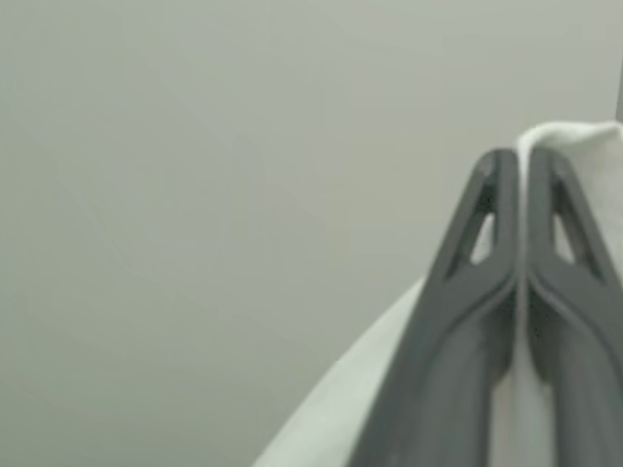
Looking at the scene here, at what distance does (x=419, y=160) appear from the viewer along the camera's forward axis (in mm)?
578

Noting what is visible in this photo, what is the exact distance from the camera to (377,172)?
1.979 ft

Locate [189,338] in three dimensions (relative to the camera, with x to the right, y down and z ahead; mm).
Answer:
(-110, 97, 769)

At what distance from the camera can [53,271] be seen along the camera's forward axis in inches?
33.88

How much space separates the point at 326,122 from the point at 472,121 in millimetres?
133

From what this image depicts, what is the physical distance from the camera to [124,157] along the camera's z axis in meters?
0.76

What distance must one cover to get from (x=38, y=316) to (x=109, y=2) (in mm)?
360

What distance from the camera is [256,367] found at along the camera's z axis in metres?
0.73

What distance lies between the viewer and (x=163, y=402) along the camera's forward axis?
809 millimetres

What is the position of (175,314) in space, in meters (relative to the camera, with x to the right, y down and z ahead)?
(-0.125, 0.075, 0.773)

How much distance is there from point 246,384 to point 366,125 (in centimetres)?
28.6

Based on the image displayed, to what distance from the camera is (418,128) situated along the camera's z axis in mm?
571

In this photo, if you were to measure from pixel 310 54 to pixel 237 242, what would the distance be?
0.19 metres

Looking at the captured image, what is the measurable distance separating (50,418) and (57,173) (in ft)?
0.92

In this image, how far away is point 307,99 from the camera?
625 millimetres

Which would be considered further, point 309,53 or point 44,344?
point 44,344

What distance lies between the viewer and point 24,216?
0.87 metres

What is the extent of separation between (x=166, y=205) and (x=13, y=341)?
0.30 m

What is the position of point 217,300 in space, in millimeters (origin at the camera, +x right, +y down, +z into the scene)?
(-83, 60, 736)
